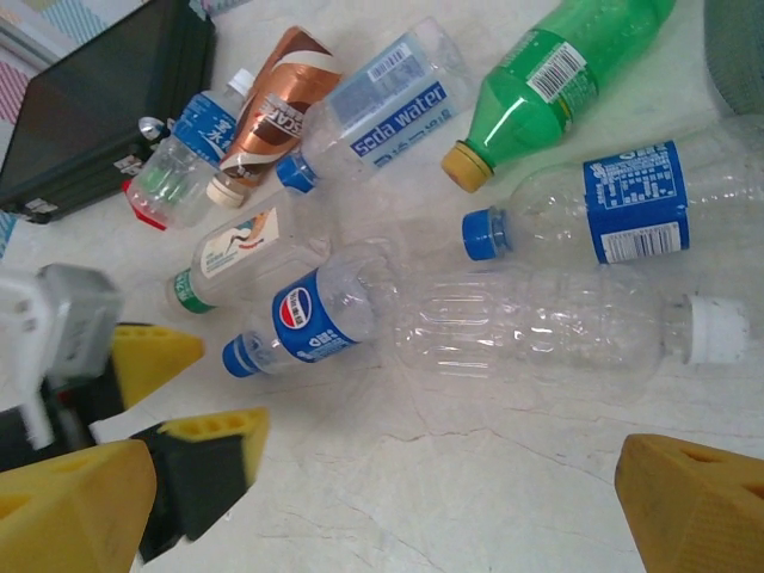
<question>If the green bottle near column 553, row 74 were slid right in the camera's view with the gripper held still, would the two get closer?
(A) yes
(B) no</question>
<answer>B</answer>
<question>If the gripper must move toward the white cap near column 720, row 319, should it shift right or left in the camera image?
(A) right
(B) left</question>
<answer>A</answer>
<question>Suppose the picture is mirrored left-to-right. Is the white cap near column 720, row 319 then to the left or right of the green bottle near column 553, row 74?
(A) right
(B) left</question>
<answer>B</answer>
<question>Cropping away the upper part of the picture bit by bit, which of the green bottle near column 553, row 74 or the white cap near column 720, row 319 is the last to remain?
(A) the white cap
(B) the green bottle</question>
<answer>A</answer>
